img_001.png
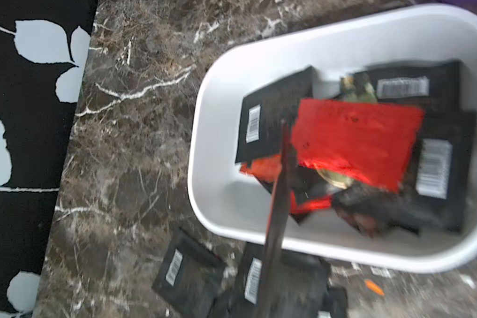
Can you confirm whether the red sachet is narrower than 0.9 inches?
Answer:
No
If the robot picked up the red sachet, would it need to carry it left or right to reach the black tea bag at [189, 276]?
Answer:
left
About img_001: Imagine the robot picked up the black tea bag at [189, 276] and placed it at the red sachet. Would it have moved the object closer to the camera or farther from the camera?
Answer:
closer
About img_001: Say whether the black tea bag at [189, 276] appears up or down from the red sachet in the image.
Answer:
down
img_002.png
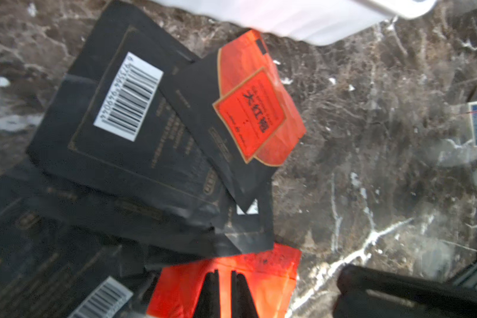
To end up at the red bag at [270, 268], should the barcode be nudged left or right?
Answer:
right
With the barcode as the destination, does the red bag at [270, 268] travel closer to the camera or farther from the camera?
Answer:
closer
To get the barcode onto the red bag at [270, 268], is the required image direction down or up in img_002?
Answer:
down
